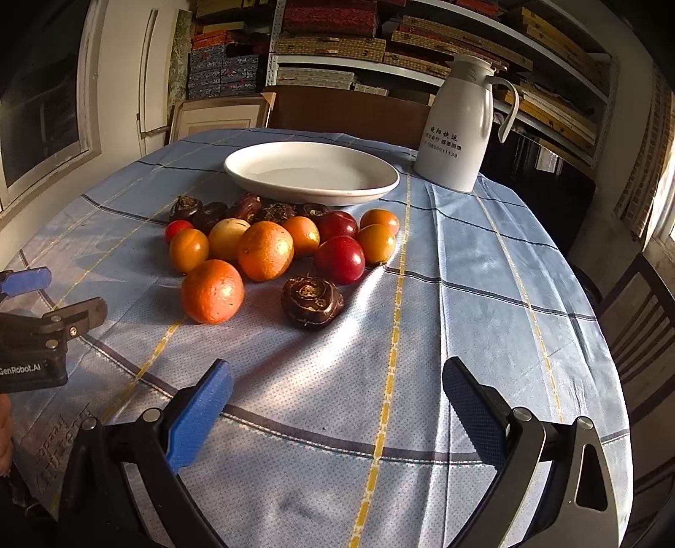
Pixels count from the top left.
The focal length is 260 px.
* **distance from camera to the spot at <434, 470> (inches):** 4.4
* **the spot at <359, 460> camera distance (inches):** 4.5
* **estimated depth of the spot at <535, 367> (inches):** 6.8
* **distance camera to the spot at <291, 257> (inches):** 7.7
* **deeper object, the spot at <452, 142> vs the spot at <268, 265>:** spot at <452, 142>
